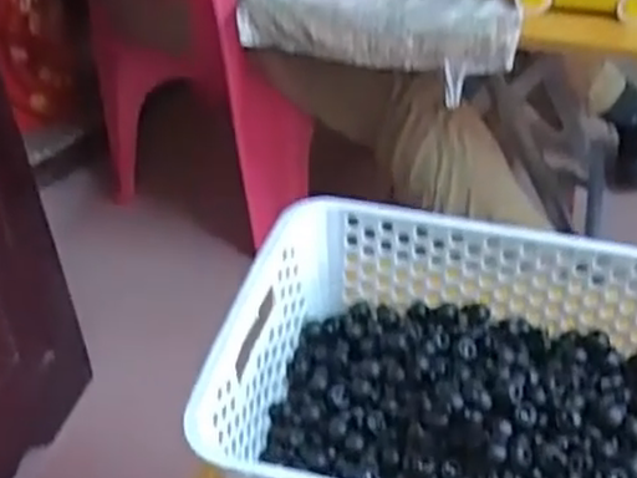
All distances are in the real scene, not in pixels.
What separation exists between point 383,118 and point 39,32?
677 millimetres

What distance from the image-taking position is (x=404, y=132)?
1.13 metres

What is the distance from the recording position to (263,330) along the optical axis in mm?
531

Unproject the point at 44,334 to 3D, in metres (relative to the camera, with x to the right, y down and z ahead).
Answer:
(-0.334, 0.117, 1.077)

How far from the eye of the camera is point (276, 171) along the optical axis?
128.1 cm

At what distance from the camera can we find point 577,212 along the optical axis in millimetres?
1481

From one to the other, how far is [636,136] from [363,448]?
1.11m

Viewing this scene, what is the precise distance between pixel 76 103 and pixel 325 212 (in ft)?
3.67

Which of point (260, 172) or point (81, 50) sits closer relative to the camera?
point (260, 172)

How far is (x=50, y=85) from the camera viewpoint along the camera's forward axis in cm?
153.4

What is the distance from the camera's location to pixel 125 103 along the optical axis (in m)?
1.42

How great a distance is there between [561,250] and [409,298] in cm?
10.8

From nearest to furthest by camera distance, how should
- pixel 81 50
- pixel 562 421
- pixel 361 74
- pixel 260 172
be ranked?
pixel 562 421, pixel 361 74, pixel 260 172, pixel 81 50

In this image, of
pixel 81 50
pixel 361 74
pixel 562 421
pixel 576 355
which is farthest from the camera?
pixel 81 50

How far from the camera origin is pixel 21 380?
104.6 centimetres

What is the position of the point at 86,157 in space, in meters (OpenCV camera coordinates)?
(-0.416, -0.145, 1.604)

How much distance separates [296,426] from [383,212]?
0.14 metres

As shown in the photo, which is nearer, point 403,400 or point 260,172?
point 403,400

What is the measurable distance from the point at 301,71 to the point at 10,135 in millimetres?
362

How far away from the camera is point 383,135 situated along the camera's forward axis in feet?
3.73

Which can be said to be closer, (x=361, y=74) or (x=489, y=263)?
(x=489, y=263)

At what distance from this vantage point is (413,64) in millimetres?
992

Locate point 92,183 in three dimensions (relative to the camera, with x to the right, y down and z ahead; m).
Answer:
(-0.390, -0.095, 1.541)
